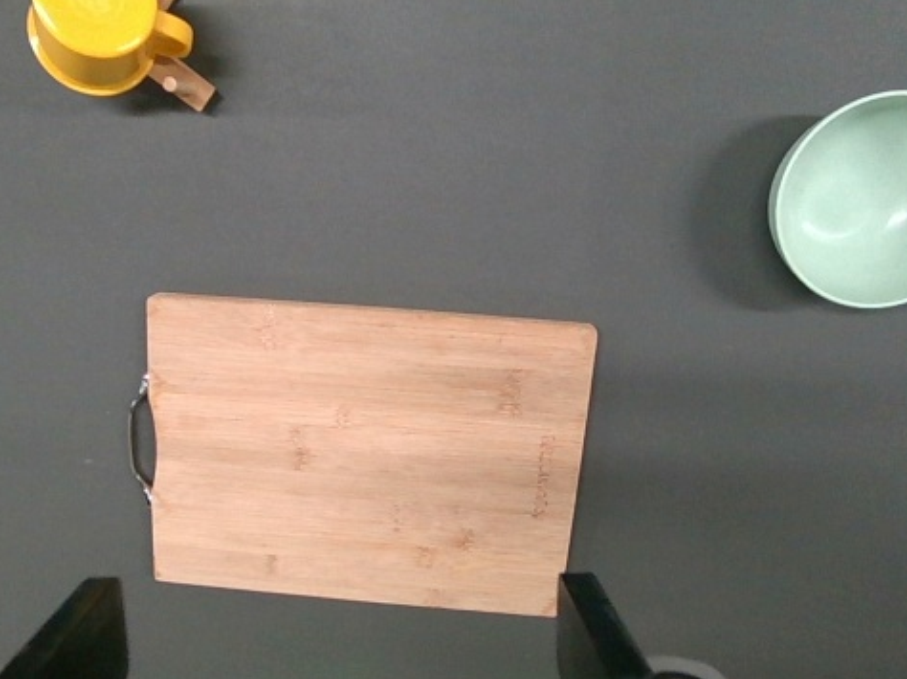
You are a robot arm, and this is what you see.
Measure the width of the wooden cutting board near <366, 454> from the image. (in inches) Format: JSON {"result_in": 12.7}
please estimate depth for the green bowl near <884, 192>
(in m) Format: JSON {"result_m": 0.497}
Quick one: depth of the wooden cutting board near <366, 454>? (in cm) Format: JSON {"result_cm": 56.4}
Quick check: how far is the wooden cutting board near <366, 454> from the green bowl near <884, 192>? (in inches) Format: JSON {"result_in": 15.9}
